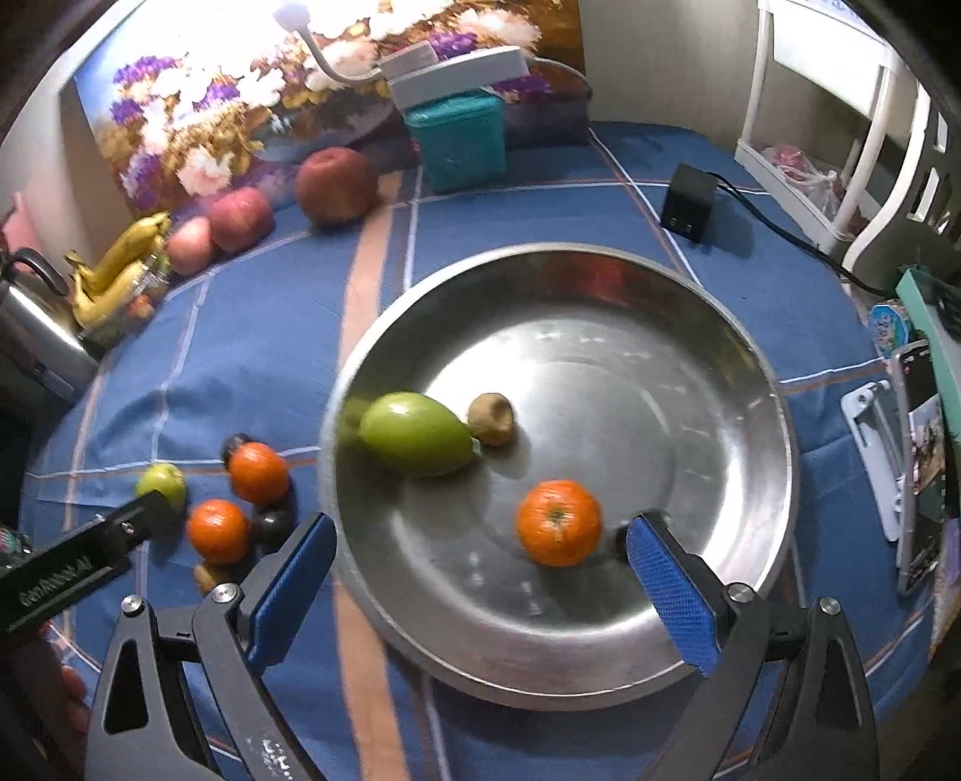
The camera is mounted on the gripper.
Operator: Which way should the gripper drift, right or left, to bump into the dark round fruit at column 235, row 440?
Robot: Left.
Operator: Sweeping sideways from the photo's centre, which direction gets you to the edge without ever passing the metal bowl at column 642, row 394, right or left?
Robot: Left.
